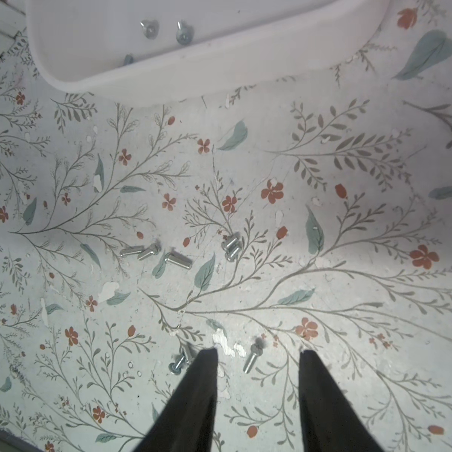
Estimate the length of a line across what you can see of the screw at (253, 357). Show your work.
Physical size ≈ 2.5 cm
Edge pixels: (248, 373), (258, 344)
Size in the image = √((258 − 248)² + (373 − 344)²) = 31 px
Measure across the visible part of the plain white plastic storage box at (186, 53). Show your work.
Physical size ≈ 21.6 cm
Edge pixels: (31, 53), (353, 53)
Size in the image = 353 − 31 = 322 px
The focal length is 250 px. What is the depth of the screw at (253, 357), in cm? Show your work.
Depth = focal length × physical size ÷ size in the image = 250 × 2.5 ÷ 31 = 20.2 cm
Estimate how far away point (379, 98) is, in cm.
16.6
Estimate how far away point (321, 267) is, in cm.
18.2
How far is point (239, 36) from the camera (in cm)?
12.4
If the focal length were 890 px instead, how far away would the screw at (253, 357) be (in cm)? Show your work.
Depth = focal length × physical size ÷ size in the image = 890 × 2.5 ÷ 31 = 71.8 cm
